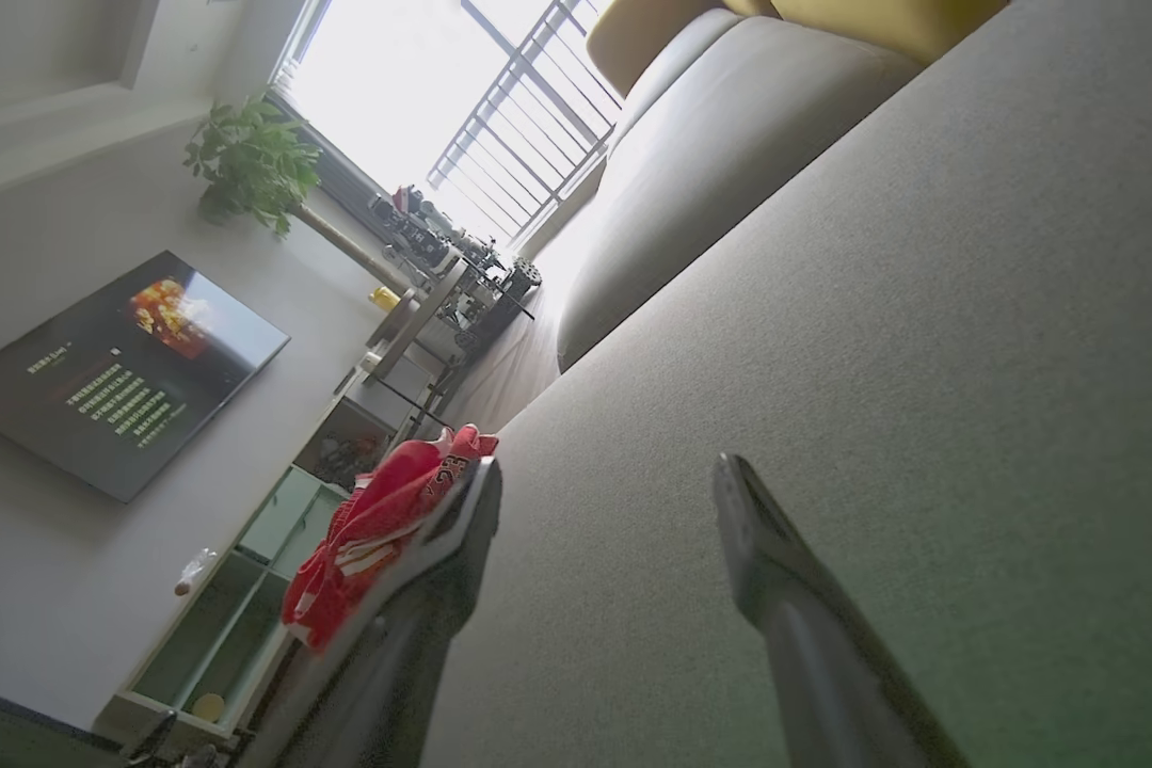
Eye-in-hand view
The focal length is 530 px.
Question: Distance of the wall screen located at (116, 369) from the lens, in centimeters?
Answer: I'd say 214.7cm.

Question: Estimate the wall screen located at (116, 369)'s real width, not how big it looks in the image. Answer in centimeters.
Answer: The wall screen located at (116, 369): about 76.0cm.

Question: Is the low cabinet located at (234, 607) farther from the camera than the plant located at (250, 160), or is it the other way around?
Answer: The plant is deeper.

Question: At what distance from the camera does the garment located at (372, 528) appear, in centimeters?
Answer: Roughly 51.2cm.

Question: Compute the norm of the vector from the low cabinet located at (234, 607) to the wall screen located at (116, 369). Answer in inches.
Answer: 44.8in or so.

